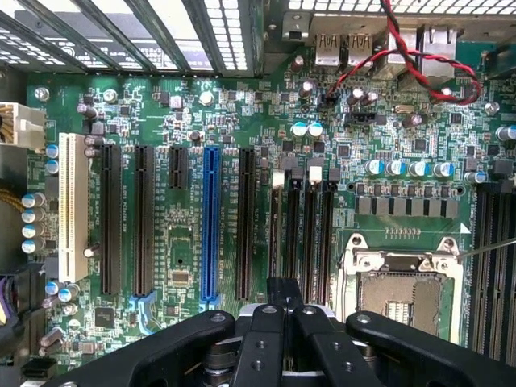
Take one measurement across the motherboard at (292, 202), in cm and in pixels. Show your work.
Physical size ≈ 26.9 cm
Edges: (30, 221), (476, 190)
Size in pixels = sqrt((476 - 30)^2 + (221 - 190)^2) = 447 px
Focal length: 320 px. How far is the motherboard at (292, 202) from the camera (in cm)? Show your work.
Distance = focal length * physical size / size in pixels = 320 * 26.9 / 447 = 19.3 cm
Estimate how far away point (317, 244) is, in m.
0.19
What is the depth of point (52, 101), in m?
0.19
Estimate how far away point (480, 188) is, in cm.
18.7
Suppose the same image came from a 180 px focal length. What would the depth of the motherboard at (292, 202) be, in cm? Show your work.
Distance = focal length * physical size / size in pixels = 180 * 26.9 / 447 = 10.8 cm
